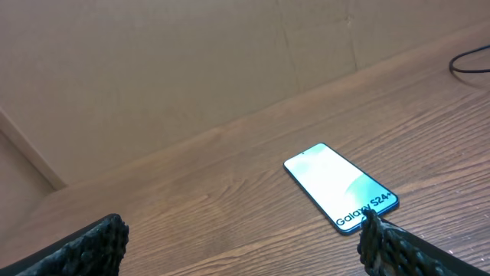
Measured only along the gripper's pointing direction, how far away from the fingertips is the phone at column 344, row 191? Use inches. A rough figure will do. Just the number.
7
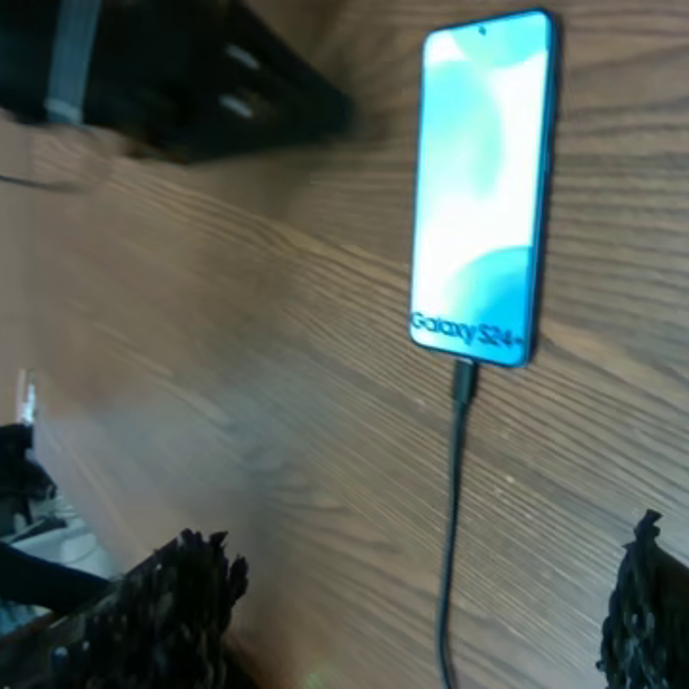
Measured only along the gripper's pointing direction, how far away from the fingertips is the phone at column 490, row 56? Use inches. A rough figure will do. Just the number.
9
